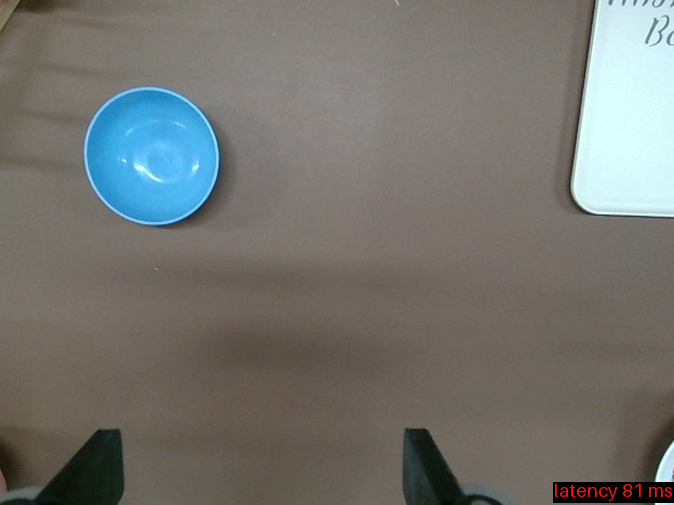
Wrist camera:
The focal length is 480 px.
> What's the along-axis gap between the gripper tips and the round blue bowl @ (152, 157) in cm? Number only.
35.9
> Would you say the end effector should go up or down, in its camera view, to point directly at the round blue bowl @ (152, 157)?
up
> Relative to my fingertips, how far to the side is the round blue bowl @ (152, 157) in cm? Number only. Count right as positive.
-14.3
